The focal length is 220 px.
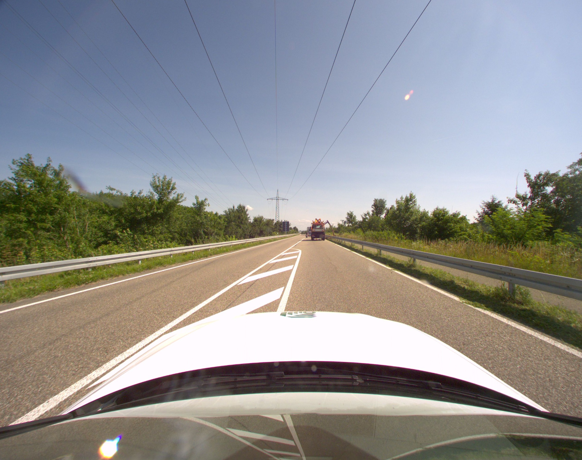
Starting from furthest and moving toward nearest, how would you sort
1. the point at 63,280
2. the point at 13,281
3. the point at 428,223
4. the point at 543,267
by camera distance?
the point at 428,223, the point at 543,267, the point at 63,280, the point at 13,281

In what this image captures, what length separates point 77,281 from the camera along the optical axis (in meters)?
6.34

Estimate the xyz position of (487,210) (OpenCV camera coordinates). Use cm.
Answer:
(2909, -277, 3300)

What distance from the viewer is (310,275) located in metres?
7.54

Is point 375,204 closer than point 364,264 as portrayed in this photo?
No

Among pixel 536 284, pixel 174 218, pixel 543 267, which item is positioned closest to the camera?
pixel 536 284

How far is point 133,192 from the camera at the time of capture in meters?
15.9

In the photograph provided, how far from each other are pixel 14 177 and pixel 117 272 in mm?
9449

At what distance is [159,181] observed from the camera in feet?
58.3

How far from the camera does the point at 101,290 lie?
5.92 meters

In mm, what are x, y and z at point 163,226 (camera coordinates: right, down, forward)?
(-10736, -219, 17749)

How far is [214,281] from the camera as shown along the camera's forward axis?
266 inches

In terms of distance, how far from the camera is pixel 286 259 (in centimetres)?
1179

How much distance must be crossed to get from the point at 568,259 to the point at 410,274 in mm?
4101

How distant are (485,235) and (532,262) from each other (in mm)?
3626

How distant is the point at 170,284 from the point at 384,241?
19523mm

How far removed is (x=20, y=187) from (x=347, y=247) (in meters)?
20.2

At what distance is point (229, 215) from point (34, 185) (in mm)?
29601

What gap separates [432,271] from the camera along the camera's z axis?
284 inches

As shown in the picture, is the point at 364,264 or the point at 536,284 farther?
the point at 364,264

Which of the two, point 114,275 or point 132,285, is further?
point 114,275

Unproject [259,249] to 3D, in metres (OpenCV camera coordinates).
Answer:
(-3.14, 1.81, 19.06)

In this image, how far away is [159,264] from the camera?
976 cm
